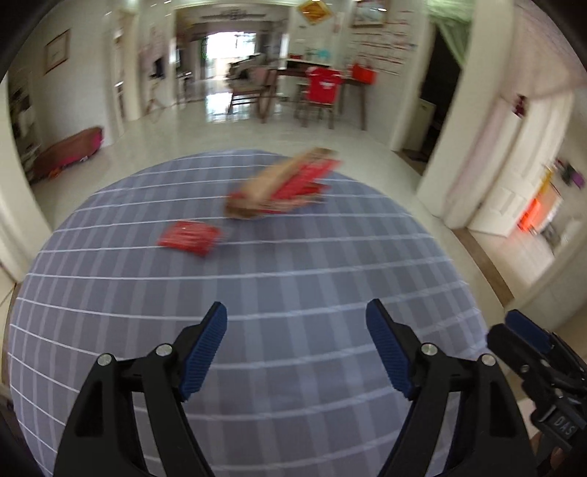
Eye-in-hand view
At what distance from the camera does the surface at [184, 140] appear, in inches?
Looks like 80.2 in.
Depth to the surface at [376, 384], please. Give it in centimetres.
It's 13.4 cm away.
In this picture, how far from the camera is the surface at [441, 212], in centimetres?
152.9 cm, roughly.
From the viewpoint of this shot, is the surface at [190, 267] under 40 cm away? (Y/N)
Y
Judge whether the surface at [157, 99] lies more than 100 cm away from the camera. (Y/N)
Y
